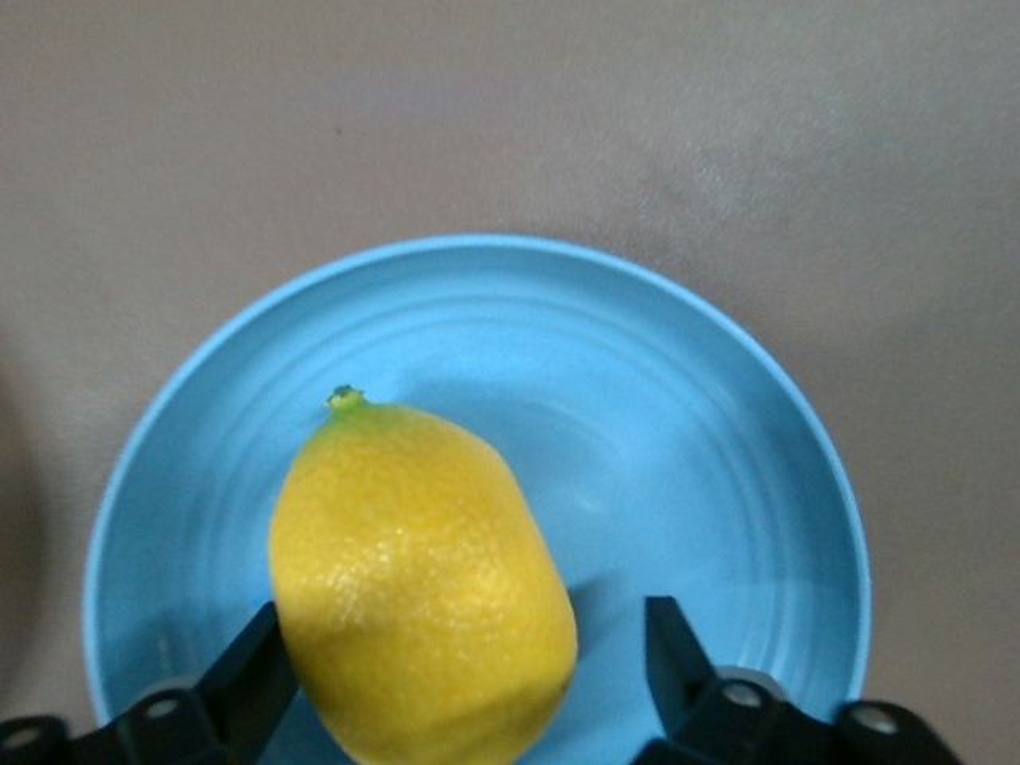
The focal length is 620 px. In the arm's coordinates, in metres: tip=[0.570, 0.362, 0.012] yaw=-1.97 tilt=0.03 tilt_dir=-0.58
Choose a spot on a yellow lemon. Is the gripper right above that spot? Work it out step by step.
Yellow lemon: pixel (419, 582)
Going straight down, the gripper lands at: (473, 609)
Gap right in the image ~ -0.007 m
Gap up in the image ~ 0.029 m
Image right, in the arm's axes = (cos(yaw), sin(yaw)) = (cos(-1.97), sin(-1.97)) = (-0.389, -0.921)
Image up, in the arm's axes = (-sin(yaw), cos(yaw)) = (0.921, -0.389)
Move = gap right * image right + gap up * image up = -0.007 * (-0.389, -0.921) + 0.029 * (0.921, -0.389) = (0.029, -0.005) m
Goal = tip + move = (0.570, 0.362) + (0.029, -0.005) = (0.599, 0.357) m
Distance to move = sqrt(0.029**2 + (-0.005)**2) = 0.029 m
Lined up (within 0.02 m)? 0.029 >= 0.02, so no
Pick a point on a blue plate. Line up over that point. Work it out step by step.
Blue plate: pixel (700, 431)
Going straight down, the gripper lands at: (473, 609)
Gap right in the image ~ 0.059 m
Gap up in the image ~ 0.049 m
Image right, in the arm's axes = (cos(yaw), sin(yaw)) = (cos(-1.97), sin(-1.97)) = (-0.389, -0.921)
Image up, in the arm's axes = (-sin(yaw), cos(yaw)) = (0.921, -0.389)
Move = gap right * image right + gap up * image up = 0.059 * (-0.389, -0.921) + 0.049 * (0.921, -0.389) = (0.022, -0.073) m
Goal = tip + move = (0.570, 0.362) + (0.022, -0.073) = (0.592, 0.289) m
Distance to move = sqrt(0.022**2 + (-0.073)**2) = 0.076 m
Already lined up (within 0.02 m)? 0.076 >= 0.02, so no
